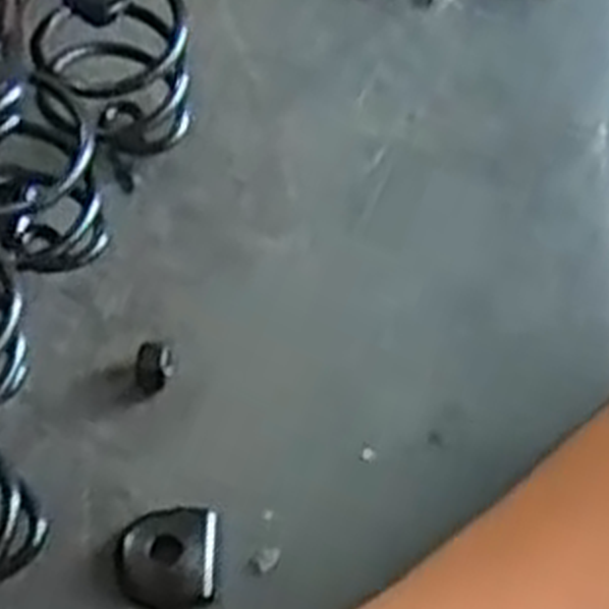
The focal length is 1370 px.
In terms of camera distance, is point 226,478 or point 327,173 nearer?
point 226,478

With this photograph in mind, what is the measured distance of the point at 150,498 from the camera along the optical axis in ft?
1.24

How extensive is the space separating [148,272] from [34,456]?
0.205 ft

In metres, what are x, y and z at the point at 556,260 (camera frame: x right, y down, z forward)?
(0.076, -0.013, 0.407)

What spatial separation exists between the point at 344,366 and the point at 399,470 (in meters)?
0.04

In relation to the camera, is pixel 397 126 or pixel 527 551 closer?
pixel 527 551

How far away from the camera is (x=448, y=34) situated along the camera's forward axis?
446mm

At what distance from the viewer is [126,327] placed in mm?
401

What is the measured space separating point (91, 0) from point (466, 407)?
0.15 metres

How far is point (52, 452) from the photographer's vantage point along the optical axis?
1.270ft

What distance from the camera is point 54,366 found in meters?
0.40

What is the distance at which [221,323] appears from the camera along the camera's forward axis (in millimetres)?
401

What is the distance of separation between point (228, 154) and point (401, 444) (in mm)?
109

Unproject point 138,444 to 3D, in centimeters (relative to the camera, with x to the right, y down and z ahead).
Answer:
(-4.6, 3.9, 38.6)

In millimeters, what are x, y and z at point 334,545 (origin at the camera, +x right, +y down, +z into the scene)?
(8, 64, 370)

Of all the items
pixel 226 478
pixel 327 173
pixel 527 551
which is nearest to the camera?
pixel 527 551

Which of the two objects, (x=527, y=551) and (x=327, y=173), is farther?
(x=327, y=173)

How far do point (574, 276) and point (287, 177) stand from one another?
93 millimetres

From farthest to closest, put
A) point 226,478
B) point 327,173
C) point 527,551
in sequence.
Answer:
1. point 327,173
2. point 226,478
3. point 527,551

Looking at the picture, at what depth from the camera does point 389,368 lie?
0.39 meters

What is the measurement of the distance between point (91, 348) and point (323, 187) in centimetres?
8.6

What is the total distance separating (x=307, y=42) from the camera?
44.9 cm

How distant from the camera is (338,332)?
399 mm
